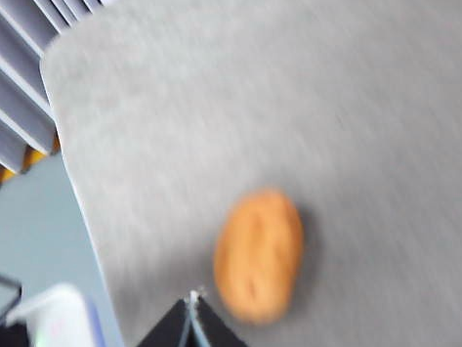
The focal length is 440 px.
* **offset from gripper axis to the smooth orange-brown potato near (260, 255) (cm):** right 4.6, down 5.8
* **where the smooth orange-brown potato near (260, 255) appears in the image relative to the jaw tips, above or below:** above
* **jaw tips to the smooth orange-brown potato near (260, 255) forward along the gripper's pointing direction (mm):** 159
